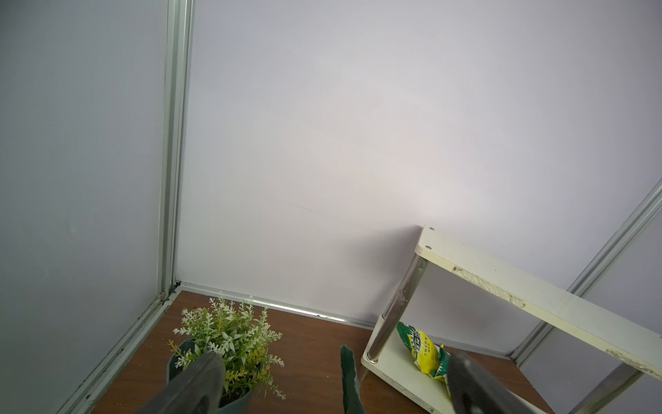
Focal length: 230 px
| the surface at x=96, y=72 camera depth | 30.3cm |
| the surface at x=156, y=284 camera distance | 58.0cm |
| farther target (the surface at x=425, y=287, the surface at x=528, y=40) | the surface at x=425, y=287 |
